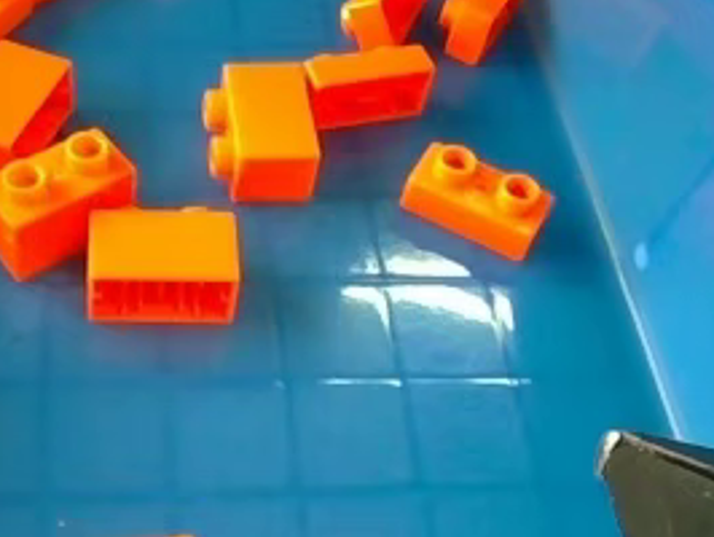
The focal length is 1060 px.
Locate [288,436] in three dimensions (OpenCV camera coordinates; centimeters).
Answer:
(-1.4, 3.3, 21.2)

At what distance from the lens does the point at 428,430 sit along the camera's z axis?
220mm

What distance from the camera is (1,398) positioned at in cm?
20.2

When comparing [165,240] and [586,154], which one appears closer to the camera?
[165,240]

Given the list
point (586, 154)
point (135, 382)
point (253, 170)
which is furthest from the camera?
point (586, 154)

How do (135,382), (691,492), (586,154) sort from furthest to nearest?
(586,154)
(135,382)
(691,492)

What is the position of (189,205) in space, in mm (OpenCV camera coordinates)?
(-38, -14, 244)

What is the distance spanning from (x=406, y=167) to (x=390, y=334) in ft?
0.163

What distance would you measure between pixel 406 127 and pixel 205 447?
105mm

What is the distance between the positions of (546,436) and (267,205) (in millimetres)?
80

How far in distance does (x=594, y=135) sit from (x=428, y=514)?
0.108m

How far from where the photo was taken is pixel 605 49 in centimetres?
26.9

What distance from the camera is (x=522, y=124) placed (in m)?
0.282

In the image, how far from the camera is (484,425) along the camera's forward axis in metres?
0.223

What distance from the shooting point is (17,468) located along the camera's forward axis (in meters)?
0.193

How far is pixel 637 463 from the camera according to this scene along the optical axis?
9.8 cm

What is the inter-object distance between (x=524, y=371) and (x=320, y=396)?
1.76 inches

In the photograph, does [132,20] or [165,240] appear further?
[132,20]

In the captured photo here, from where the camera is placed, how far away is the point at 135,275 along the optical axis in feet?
0.692

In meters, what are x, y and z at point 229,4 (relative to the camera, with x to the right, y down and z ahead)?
(-0.035, -0.069, 0.291)

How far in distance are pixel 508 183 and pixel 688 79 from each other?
4.1cm

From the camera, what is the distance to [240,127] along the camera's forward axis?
24.3 cm
